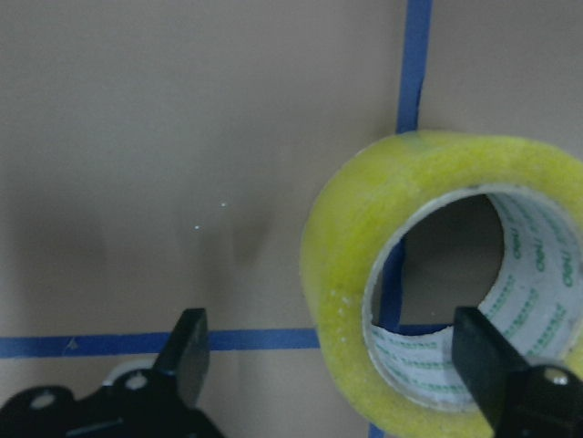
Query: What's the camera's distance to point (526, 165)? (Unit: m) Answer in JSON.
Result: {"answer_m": 0.134}
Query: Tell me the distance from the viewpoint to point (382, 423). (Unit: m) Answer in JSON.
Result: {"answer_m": 0.151}
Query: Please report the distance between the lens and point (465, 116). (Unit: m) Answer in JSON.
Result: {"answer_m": 0.179}
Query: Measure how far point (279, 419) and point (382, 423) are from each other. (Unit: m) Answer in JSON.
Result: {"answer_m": 0.071}
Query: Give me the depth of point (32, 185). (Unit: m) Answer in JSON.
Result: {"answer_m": 0.168}
